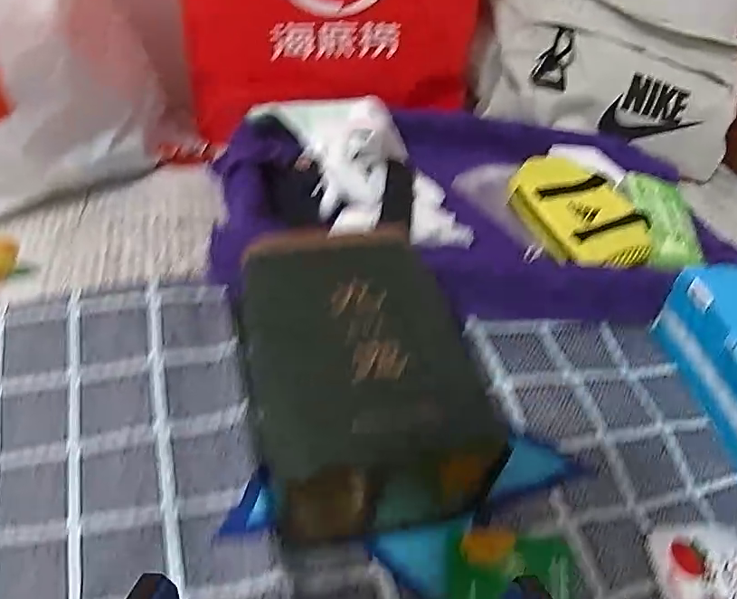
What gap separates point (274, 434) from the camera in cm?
17.4

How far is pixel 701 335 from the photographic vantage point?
0.279 m

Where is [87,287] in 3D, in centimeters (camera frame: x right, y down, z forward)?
(-16.5, -1.4, 30.2)

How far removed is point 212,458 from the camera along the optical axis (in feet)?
0.721

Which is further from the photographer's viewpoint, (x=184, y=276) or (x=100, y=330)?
(x=184, y=276)

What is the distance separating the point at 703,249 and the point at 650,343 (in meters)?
0.108

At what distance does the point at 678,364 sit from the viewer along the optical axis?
299 mm

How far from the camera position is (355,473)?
16.5 centimetres

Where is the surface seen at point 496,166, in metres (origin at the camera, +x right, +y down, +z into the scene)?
(0.100, -0.108, 0.424)

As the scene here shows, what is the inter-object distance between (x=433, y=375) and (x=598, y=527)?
0.109m

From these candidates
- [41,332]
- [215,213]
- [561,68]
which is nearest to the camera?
[41,332]

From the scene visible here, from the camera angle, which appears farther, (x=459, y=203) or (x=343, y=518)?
(x=459, y=203)

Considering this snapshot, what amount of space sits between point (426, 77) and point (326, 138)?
5.32 inches

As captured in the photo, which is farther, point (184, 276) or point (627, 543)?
point (184, 276)

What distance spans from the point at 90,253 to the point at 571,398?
11.79 inches

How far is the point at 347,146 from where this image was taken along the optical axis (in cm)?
35.5

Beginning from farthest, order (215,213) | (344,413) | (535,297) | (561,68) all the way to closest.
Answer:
1. (561,68)
2. (215,213)
3. (535,297)
4. (344,413)

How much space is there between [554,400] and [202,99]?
349 mm

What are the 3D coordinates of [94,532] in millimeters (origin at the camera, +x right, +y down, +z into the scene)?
(-111, 89, 189)

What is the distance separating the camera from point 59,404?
230 millimetres

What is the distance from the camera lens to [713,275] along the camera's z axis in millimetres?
284

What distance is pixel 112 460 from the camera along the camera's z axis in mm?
214
